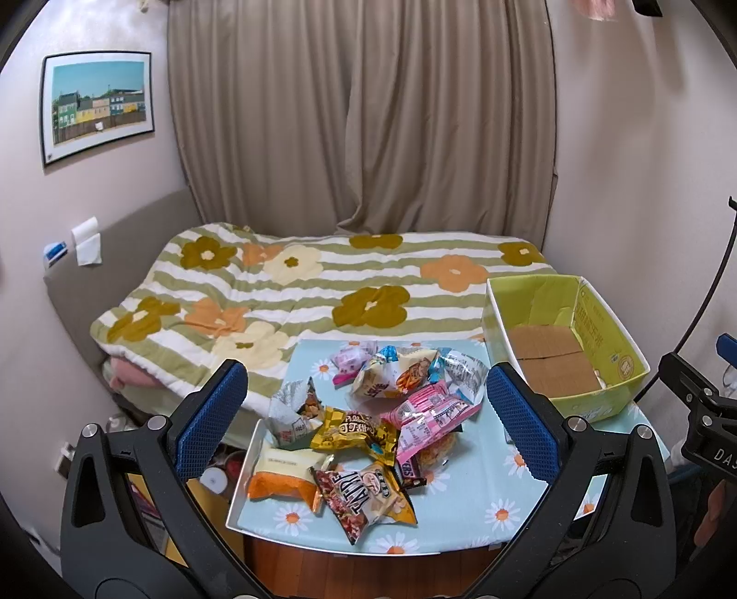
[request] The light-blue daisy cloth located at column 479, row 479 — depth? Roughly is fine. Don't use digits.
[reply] Twelve inches
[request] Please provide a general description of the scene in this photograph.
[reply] The photograph shows a bedroom in which a table holding a pile of assorted packaged snacks and an open box stands in front of a bed. The bed has a patterned cover, and there are long curtains behind it and a framed picture on the left wall. Dark gripper jaws with textured blue pads extend into the foreground.
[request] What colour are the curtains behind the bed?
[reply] The curtains are greyish-brown.
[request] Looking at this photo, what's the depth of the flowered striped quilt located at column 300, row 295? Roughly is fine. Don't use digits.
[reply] Forty-two inches
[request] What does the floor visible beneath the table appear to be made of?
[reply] Wood or a wood-like laminate.
